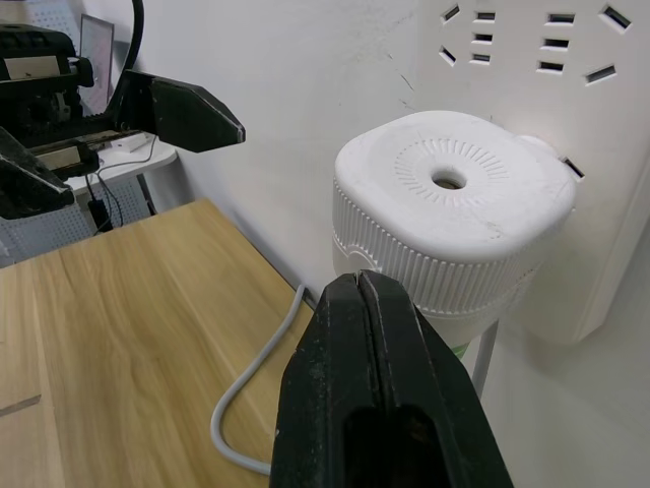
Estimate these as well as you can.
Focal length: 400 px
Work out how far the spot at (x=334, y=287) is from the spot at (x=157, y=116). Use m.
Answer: They're about 0.15 meters apart.
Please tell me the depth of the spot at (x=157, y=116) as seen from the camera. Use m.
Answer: It's about 0.19 meters away.
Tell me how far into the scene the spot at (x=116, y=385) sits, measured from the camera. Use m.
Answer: It's about 0.35 meters away.
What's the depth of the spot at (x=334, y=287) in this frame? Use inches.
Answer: The camera is 3 inches from the spot at (x=334, y=287).
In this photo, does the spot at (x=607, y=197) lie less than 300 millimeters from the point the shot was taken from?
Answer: Yes.
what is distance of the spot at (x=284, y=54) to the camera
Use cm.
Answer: Around 31 centimeters.
